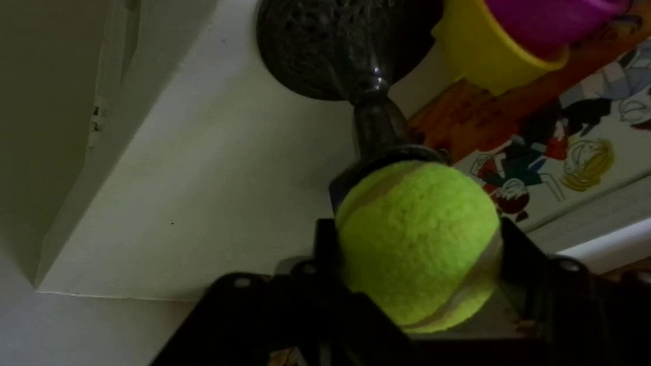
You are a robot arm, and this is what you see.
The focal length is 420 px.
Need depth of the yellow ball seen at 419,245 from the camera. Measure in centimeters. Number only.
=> 13.1
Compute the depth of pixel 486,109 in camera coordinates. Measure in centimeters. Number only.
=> 23.2
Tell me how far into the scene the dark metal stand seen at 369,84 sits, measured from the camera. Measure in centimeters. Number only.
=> 18.9
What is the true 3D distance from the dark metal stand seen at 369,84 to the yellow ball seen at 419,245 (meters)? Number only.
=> 0.086
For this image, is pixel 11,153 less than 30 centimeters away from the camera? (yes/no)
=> no
